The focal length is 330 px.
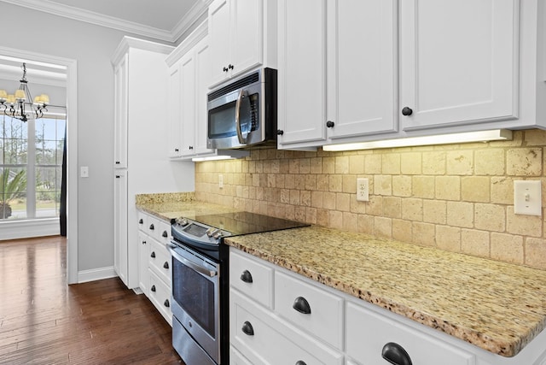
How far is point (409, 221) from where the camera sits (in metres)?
1.48

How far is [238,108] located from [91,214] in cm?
260

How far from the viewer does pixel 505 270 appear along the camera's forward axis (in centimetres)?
109

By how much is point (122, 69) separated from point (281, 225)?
255 centimetres

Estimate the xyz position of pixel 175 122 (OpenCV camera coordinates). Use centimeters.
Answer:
(-97, -59, 323)

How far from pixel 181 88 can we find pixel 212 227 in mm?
1759

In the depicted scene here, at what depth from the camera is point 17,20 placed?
318 centimetres

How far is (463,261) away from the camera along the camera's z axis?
1194 millimetres

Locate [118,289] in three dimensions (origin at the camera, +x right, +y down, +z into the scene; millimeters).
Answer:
(-1578, 1087, 3326)

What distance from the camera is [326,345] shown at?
1068 mm

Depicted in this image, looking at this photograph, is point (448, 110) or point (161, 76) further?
point (161, 76)

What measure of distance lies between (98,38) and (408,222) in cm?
374

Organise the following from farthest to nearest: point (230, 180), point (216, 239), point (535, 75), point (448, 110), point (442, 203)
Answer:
point (230, 180) → point (216, 239) → point (442, 203) → point (448, 110) → point (535, 75)

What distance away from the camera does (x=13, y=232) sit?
569 cm

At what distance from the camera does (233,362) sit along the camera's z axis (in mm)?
1604

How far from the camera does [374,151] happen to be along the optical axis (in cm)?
164

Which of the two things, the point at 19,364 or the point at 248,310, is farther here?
the point at 19,364

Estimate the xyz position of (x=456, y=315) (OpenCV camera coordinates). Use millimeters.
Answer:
(427, 309, 758)

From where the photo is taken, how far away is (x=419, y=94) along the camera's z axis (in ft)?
3.62

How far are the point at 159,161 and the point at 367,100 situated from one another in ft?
8.51

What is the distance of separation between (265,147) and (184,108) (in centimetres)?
118

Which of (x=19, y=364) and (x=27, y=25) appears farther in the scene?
(x=27, y=25)

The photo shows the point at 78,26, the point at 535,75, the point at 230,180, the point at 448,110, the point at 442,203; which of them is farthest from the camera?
the point at 78,26
